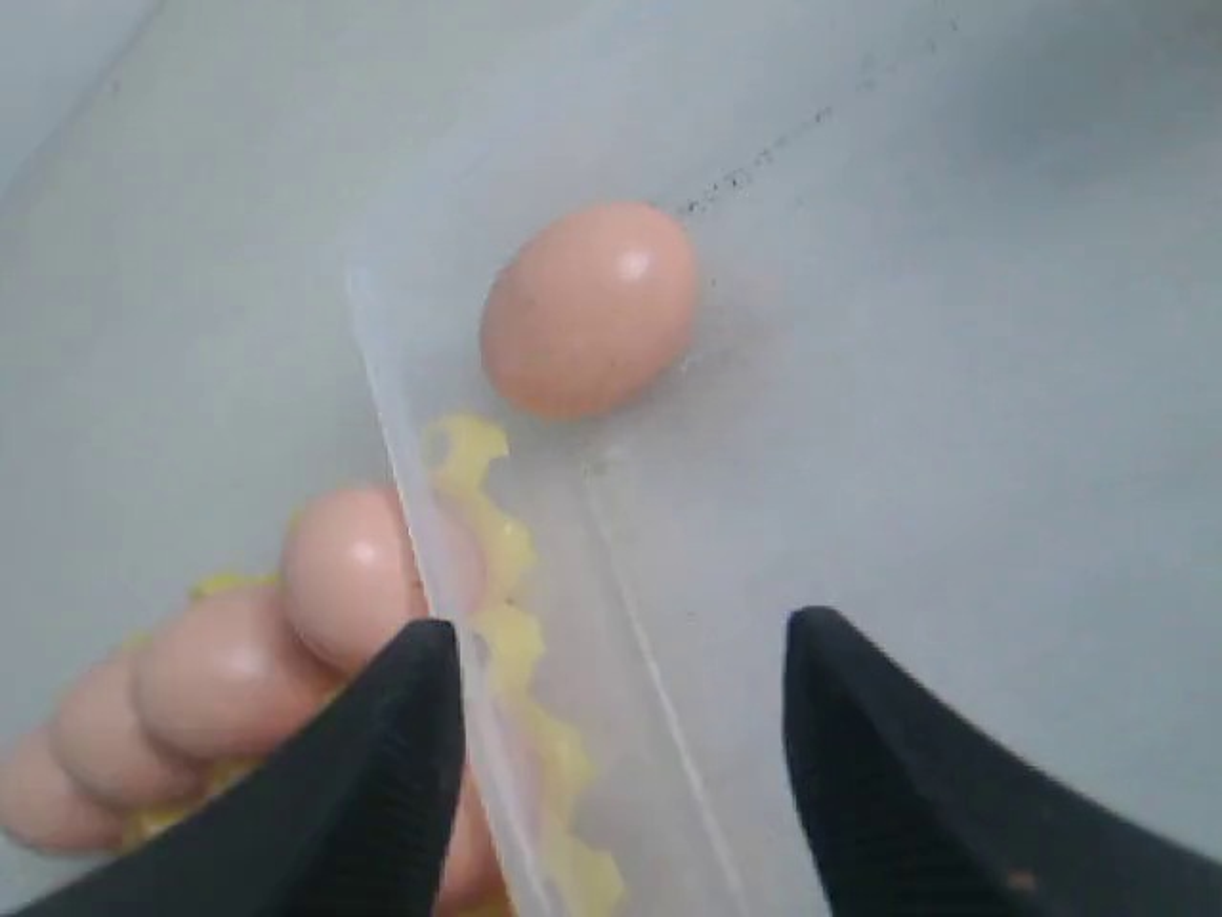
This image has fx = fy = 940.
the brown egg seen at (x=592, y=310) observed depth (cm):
19.5
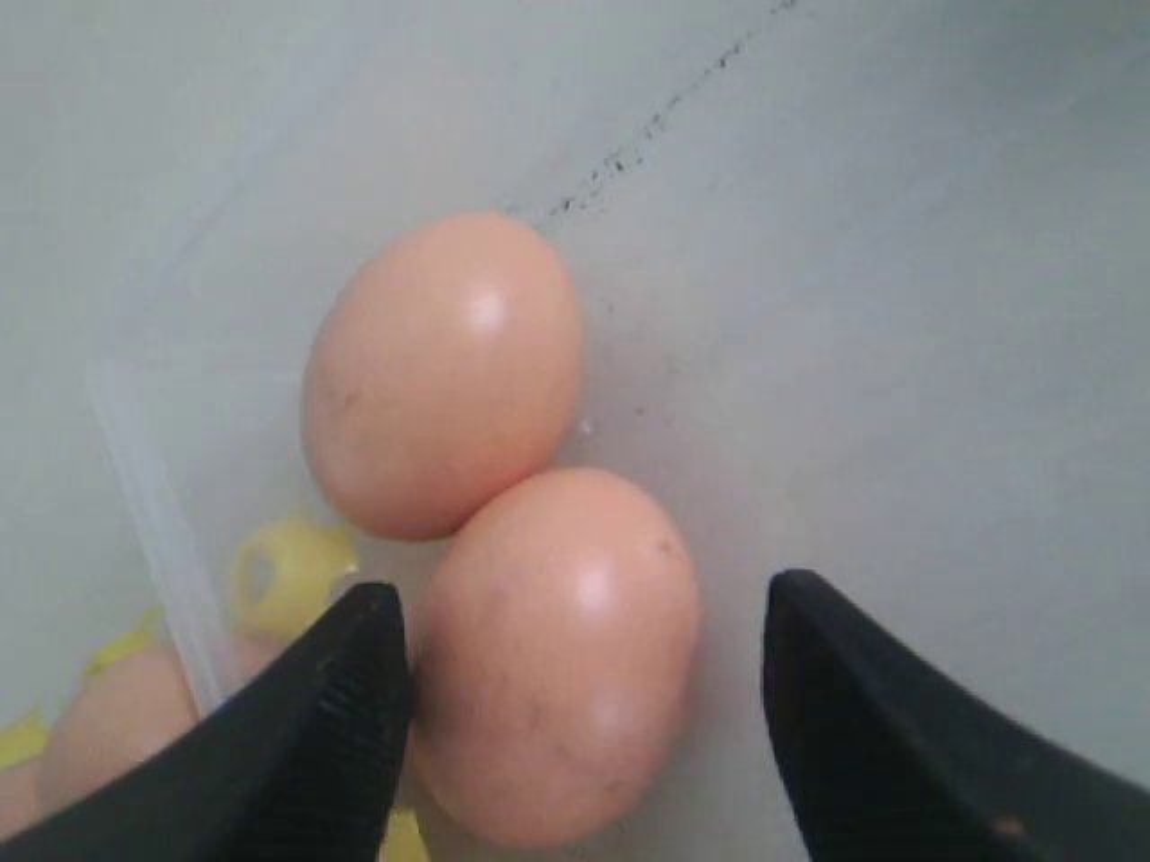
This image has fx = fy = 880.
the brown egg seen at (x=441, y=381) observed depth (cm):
12.6
